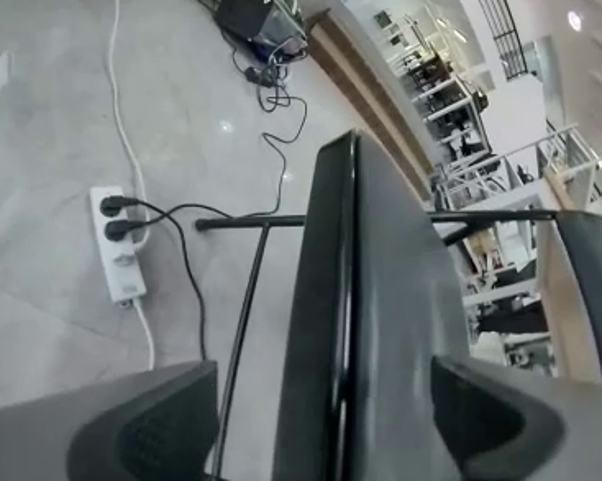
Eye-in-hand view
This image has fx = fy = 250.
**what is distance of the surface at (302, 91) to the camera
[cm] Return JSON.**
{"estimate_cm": 110.0}

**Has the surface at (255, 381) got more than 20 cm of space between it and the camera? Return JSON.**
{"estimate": true}

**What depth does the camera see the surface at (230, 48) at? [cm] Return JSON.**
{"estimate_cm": 79.4}

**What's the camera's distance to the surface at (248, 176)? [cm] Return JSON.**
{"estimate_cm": 68.7}

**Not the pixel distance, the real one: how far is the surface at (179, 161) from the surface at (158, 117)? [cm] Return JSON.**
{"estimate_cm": 13.0}

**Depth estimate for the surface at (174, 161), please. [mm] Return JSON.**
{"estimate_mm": 537}

